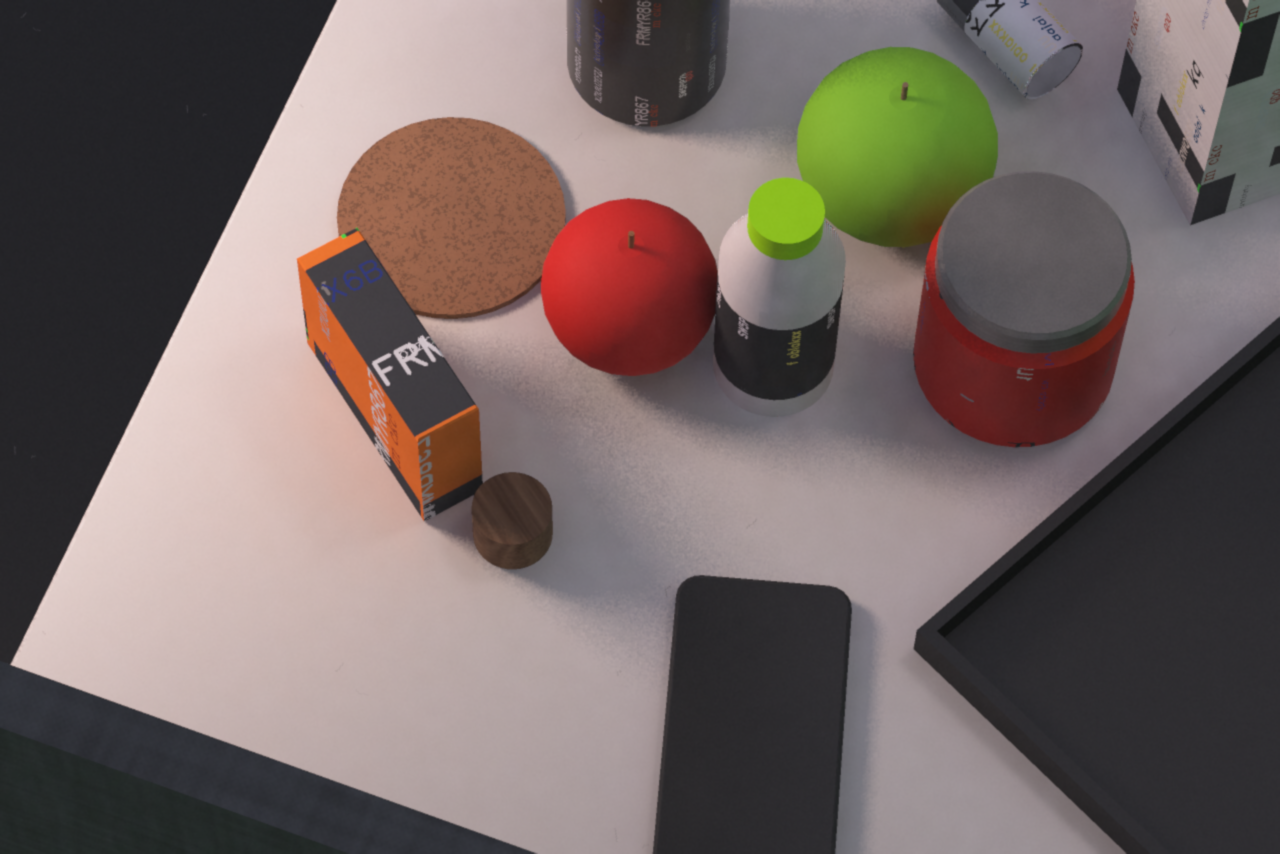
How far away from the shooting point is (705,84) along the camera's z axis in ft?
5.684

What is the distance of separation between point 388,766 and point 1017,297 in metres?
0.311

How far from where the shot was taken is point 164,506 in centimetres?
166.3

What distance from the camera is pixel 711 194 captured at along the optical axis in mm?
1735

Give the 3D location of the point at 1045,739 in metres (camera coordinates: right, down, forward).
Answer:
(0.160, 0.123, 1.600)

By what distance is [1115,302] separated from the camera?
160.6cm

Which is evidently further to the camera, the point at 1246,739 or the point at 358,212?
the point at 358,212

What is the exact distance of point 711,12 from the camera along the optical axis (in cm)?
168.5

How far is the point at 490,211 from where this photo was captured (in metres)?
1.725

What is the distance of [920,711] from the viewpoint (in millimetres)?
1625

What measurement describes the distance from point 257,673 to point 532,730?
0.372ft

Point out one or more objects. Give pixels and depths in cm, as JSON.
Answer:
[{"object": "bottle", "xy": [778, 301], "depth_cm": 160.4}, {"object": "jar", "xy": [1023, 309], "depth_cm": 160.3}]

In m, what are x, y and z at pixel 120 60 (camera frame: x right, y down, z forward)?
(-0.346, -0.244, 2.704)

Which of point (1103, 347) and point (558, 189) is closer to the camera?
point (1103, 347)

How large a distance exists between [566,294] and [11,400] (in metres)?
1.008

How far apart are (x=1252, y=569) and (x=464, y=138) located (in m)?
0.383

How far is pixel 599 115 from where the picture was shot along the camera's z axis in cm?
175.2

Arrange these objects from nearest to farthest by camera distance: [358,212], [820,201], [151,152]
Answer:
[820,201], [358,212], [151,152]
